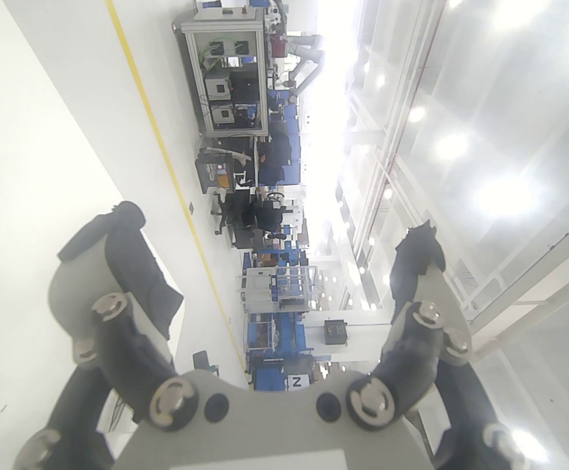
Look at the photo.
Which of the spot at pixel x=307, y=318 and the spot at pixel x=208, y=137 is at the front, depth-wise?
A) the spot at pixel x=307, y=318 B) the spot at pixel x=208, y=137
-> B)
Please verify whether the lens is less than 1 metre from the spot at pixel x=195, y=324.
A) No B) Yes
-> A)
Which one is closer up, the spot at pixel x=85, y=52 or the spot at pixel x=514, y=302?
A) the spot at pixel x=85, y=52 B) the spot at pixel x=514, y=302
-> A)
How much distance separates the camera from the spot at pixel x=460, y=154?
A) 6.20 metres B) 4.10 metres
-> B)
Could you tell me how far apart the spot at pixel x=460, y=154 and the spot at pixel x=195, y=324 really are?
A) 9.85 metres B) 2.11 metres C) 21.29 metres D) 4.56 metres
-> D)
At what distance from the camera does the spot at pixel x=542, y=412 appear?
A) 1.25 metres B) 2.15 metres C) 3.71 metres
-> C)
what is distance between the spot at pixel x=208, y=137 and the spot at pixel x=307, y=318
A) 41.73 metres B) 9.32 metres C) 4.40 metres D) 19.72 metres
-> C)
